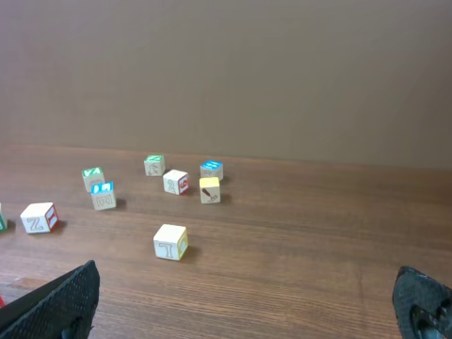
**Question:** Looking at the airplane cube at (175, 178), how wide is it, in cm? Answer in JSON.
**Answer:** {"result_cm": 3.9}

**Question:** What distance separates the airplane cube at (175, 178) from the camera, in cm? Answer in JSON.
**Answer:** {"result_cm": 49.9}

